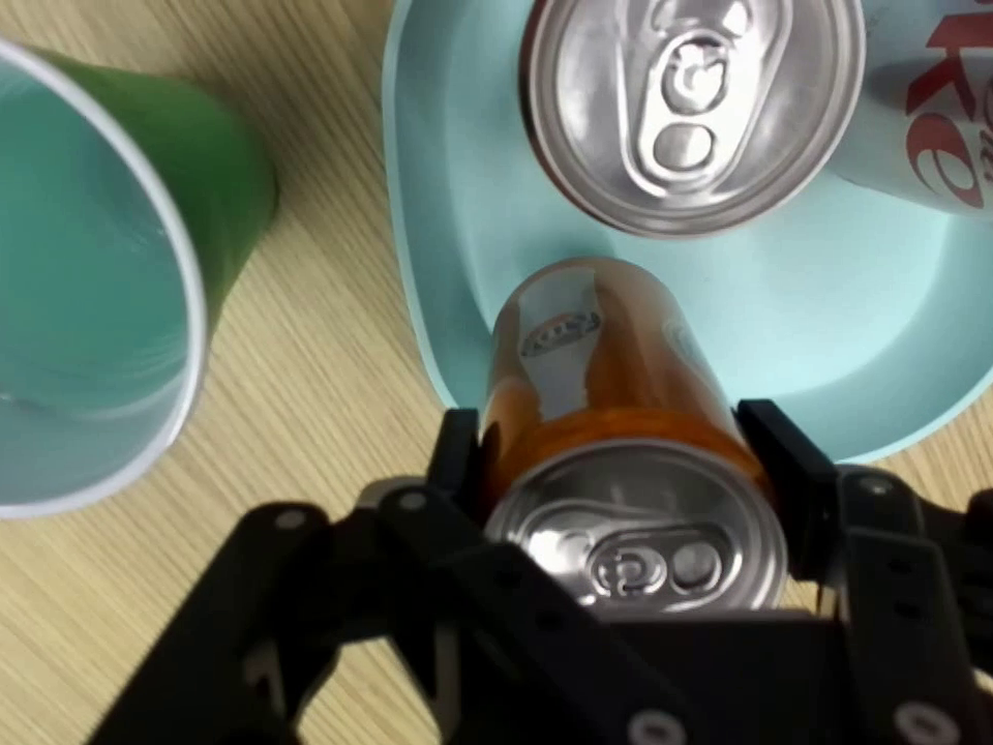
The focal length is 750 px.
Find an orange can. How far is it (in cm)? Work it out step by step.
Pixel: (624, 474)
Edge pixels: (482, 440), (737, 429)
Size in the image = √((737 − 482)² + (440 − 429)²) = 255 px
Actual size ≈ 4.8 cm
Depth = focal length × actual size ÷ size in the image = 750 × 4.8 ÷ 255 = 14.1 cm
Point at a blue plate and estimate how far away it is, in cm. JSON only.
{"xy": [863, 298], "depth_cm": 25.1}
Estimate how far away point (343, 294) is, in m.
0.255
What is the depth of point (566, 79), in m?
0.126
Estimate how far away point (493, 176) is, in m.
0.236
